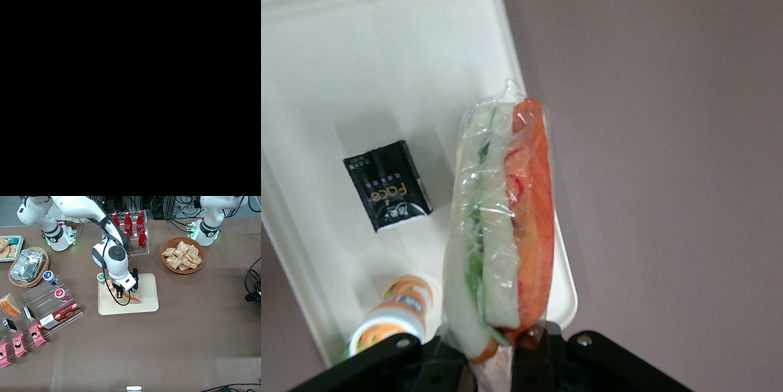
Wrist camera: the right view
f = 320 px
Which is closer: the sandwich at (502, 220), the tray at (359, 74)?
=> The sandwich.
What would you say the width of the black packet at (387, 185) is?
=> 55 mm.
